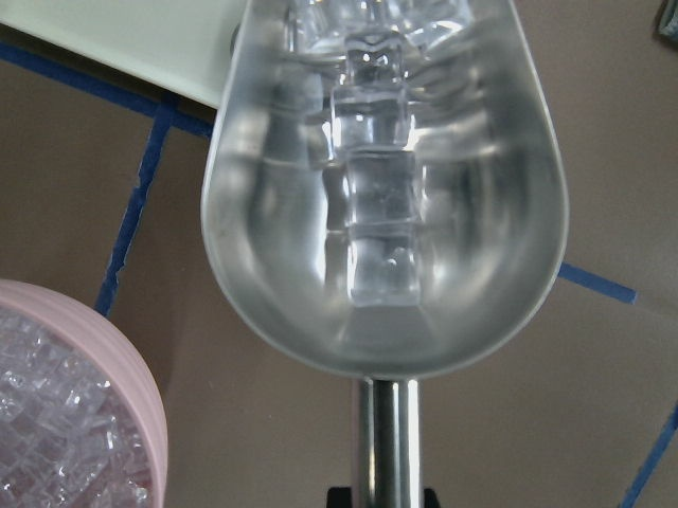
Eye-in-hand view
excess range of pixel (550, 419) relative to pixel (155, 73) (metres)	0.062
distance from camera to the scoop at (275, 285) (metres)	0.138
line length pixel (135, 245) to the scoop at (275, 285) (metres)	0.203
